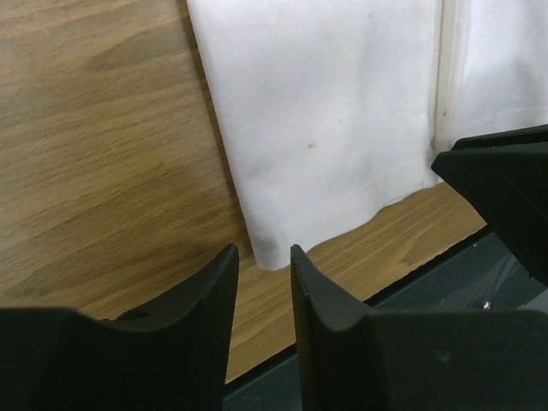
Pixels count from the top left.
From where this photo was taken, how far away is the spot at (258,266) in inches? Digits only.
7.1

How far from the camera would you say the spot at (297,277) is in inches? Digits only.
4.1

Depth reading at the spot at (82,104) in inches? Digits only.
4.6

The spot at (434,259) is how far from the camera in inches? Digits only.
10.1

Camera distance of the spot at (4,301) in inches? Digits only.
5.1

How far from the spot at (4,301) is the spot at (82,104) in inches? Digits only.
3.2

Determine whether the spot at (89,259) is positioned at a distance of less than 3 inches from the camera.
nope

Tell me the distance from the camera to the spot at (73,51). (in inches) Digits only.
4.4

